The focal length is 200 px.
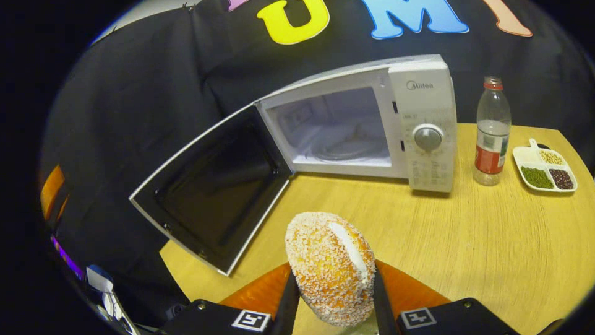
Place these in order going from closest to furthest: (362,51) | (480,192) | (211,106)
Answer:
(480,192) → (362,51) → (211,106)

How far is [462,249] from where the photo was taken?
0.184 metres

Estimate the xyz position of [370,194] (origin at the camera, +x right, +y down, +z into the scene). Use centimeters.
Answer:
(14.0, 5.8, 36.2)

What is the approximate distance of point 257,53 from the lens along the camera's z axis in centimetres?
71.9

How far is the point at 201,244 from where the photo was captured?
287mm

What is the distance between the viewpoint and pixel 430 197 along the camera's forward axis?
29.0cm

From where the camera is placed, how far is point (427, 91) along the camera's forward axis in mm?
197

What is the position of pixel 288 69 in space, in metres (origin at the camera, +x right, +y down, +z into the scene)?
(-0.053, -0.449, 0.721)

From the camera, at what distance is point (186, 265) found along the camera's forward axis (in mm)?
392

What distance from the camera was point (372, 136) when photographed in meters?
0.457

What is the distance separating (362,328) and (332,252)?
0.178m

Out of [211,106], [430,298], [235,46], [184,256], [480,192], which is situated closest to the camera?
[430,298]

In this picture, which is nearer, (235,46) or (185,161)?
(185,161)

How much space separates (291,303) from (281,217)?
1.053 ft

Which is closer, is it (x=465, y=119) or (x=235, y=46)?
(x=465, y=119)

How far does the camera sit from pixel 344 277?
0.101 meters

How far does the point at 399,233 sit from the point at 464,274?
0.129 metres

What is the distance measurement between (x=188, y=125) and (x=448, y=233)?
1297 mm

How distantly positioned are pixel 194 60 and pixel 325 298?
4.020 feet

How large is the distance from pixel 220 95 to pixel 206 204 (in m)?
0.864

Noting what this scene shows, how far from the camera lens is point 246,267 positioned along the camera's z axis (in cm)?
32.3

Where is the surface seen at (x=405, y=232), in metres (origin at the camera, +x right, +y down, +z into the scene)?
(0.164, 0.114, 0.258)

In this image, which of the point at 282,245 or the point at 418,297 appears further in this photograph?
the point at 282,245
